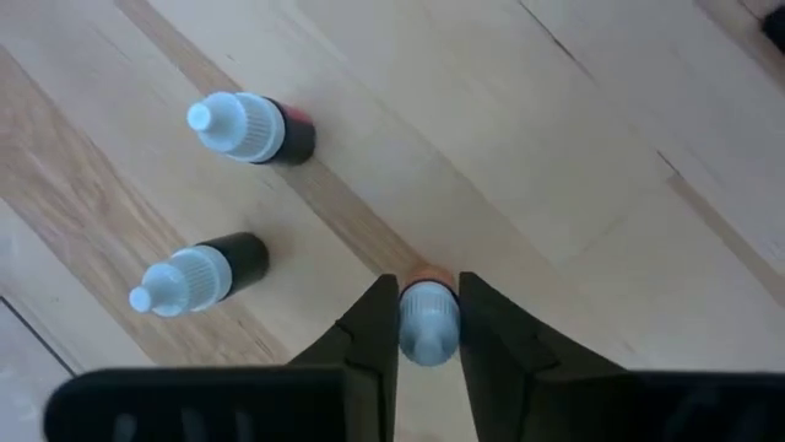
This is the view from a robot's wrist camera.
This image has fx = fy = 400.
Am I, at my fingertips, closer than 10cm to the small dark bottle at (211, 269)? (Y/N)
Y
